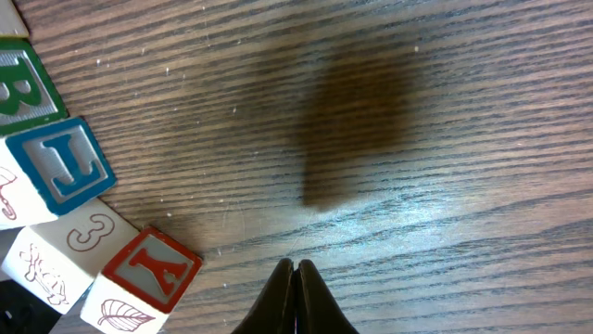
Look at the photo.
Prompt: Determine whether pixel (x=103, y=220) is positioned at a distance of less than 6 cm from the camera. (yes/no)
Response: No.

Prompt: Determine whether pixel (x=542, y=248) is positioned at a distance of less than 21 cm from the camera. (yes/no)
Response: Yes.

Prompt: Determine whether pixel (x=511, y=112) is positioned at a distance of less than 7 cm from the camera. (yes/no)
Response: No.

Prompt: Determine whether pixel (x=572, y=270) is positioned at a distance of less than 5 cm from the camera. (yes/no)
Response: No.

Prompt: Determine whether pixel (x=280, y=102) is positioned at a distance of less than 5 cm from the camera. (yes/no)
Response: No.

